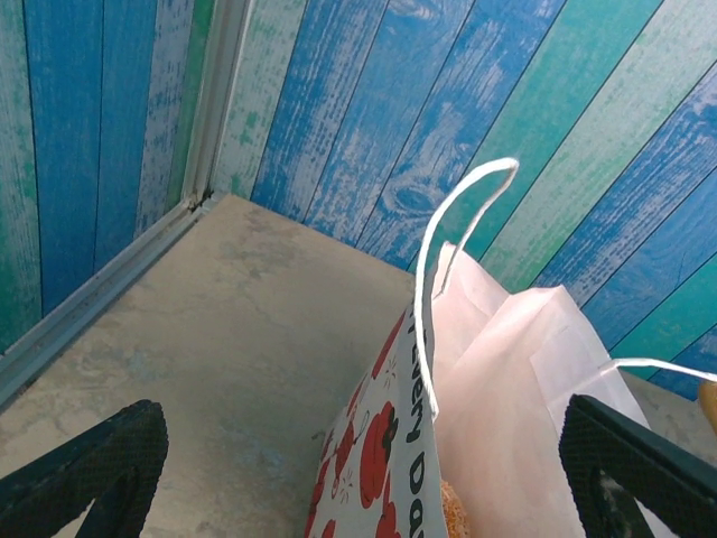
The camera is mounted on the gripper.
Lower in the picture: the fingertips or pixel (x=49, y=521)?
pixel (x=49, y=521)
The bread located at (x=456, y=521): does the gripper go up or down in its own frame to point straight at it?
down
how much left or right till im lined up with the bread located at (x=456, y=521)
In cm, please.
right 6.7cm
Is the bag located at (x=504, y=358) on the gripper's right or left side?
right
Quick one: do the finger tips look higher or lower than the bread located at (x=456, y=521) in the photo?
higher
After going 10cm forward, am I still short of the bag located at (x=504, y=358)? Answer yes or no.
yes
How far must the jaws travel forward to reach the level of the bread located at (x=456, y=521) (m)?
approximately 0.124m
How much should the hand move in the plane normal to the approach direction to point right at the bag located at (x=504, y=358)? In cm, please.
right 11.1cm / down 14.3cm
